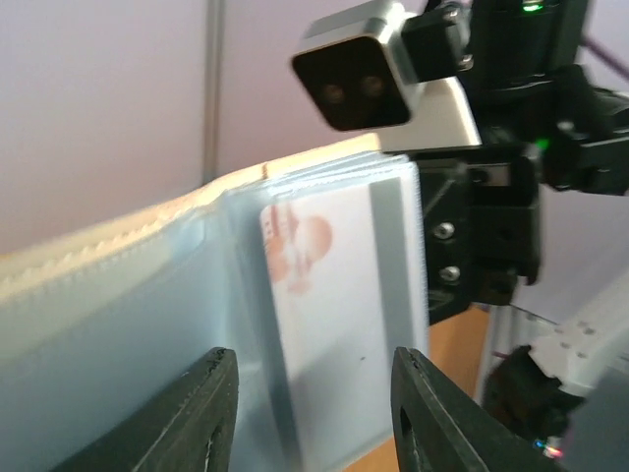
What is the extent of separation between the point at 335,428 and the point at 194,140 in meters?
0.88

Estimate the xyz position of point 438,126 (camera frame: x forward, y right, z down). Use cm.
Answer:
(16.7, 5.5, -4.7)

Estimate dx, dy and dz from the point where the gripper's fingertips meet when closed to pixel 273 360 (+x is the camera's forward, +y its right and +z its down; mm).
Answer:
(11, -11, 1)

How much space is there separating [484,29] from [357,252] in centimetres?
14.7

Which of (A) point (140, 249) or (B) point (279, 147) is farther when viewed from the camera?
(B) point (279, 147)

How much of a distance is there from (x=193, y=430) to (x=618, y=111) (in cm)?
26.7

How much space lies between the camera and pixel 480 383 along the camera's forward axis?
0.60 m

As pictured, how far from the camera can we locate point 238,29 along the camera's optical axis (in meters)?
0.79

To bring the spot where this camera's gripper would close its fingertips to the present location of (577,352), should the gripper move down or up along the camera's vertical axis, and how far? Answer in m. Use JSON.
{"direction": "down", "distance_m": 0.095}

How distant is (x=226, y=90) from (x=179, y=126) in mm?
132

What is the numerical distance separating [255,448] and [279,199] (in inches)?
2.86

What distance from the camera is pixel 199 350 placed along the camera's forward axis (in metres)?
0.09

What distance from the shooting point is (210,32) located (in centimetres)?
80.1

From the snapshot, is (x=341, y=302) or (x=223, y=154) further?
(x=223, y=154)

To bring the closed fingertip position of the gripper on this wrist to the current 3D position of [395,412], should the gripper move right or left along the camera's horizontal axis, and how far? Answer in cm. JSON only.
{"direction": "right", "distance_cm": 2.0}

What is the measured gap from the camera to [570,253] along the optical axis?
0.68m

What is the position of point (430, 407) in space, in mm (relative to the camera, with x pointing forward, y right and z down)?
(72, 22, 33)

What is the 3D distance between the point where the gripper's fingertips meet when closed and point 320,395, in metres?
0.03

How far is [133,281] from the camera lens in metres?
0.08

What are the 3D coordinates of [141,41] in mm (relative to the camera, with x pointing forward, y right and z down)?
(675, -302, -339)

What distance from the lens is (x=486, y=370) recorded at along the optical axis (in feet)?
2.05

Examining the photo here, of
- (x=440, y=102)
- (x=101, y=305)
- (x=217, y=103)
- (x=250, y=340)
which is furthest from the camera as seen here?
(x=217, y=103)

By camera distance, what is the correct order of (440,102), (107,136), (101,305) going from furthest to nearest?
(107,136)
(440,102)
(101,305)

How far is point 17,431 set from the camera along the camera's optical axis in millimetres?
71

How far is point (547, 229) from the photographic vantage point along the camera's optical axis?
2.227ft

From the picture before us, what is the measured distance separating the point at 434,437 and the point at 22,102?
2.232ft

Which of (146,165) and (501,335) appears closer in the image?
(501,335)
